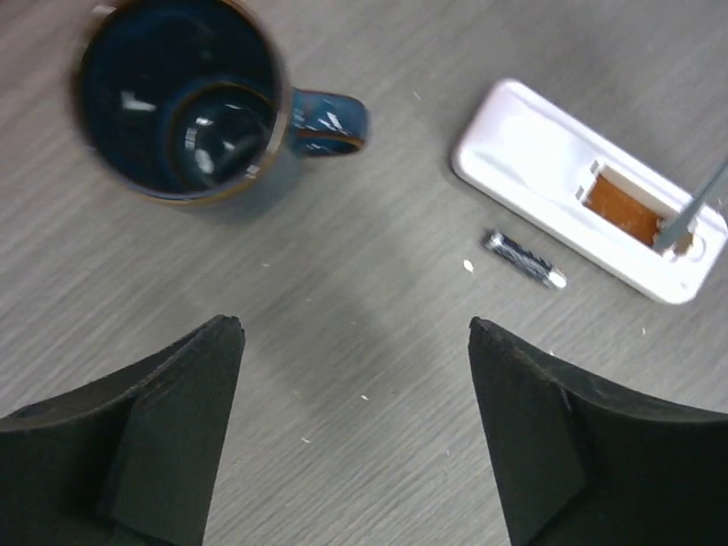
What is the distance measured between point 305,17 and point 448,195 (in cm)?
10.5

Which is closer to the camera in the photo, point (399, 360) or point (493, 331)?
point (493, 331)

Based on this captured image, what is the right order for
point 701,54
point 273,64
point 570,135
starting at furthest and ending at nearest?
point 701,54 > point 570,135 > point 273,64

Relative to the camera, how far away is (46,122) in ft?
0.642

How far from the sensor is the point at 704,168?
0.725 feet

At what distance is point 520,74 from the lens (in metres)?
0.212

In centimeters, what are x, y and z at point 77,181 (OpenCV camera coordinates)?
(-12.8, -4.2, 19.8)

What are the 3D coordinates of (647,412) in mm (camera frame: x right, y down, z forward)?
(45, 22, 71)

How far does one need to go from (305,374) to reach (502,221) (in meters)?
0.119

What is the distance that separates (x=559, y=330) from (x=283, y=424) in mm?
140

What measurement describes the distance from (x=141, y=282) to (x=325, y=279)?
84 millimetres

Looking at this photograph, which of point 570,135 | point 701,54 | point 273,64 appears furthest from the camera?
point 701,54

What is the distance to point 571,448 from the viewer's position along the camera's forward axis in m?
0.079

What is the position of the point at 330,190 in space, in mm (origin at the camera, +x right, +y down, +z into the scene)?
(-16, -39, 207)

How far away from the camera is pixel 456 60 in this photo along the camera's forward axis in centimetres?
20.9

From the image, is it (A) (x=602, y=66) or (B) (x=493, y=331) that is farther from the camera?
(A) (x=602, y=66)

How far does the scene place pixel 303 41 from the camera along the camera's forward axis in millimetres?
203

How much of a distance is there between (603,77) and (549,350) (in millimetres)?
136

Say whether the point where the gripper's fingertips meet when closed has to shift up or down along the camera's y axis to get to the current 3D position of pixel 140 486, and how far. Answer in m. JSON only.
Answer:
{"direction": "down", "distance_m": 0.021}

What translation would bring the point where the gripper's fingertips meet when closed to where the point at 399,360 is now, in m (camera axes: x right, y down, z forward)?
(0.020, 0.022, 0.063)

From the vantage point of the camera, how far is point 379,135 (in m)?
0.208

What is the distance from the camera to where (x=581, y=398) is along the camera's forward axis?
8.0cm

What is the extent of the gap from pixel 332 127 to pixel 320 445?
0.146 m

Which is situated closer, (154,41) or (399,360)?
(154,41)

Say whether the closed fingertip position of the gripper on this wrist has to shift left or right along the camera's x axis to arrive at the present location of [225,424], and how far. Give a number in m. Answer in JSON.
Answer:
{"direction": "left", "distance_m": 0.039}

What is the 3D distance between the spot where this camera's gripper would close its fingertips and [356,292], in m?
0.061

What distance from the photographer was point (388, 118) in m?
0.208
